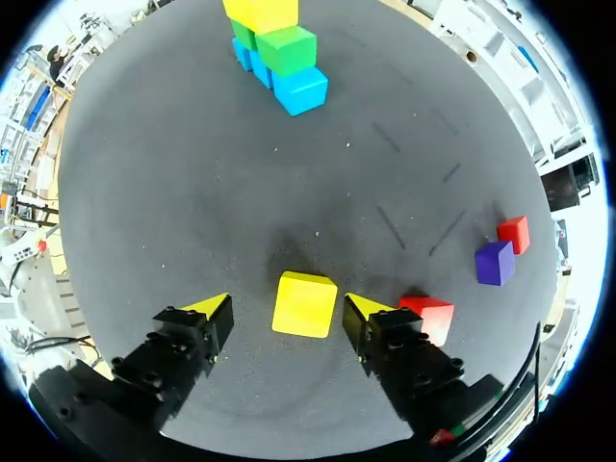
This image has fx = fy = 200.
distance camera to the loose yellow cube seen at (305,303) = 9.5 centimeters
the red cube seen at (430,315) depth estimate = 9.1 centimeters
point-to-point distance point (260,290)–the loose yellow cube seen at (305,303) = 4.2 centimeters
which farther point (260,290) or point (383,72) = Point (383,72)
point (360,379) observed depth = 11.6 centimeters
